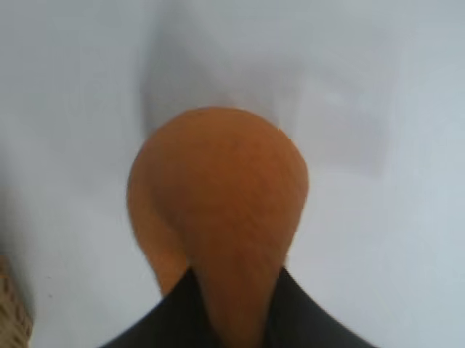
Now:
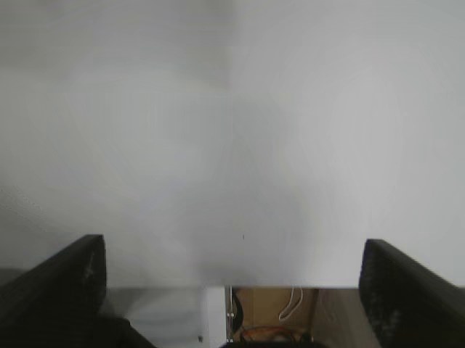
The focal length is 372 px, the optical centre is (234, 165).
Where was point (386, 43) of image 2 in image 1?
out of view
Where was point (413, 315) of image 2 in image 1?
on the gripper
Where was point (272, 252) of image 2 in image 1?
out of view
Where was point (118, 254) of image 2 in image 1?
out of view
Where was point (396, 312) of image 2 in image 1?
on the gripper
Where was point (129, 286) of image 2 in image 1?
out of view
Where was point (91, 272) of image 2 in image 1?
on the gripper
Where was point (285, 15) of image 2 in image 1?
out of view
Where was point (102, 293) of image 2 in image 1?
on the gripper
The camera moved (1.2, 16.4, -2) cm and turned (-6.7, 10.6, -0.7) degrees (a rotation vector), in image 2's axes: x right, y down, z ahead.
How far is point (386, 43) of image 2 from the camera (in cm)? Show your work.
Match in image 1: out of view, so can't triangulate
Depth ~ 22.4 cm
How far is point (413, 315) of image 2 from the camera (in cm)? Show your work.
Match in image 1: it moves with the camera, so can't triangulate
Depth ~ 9.3 cm
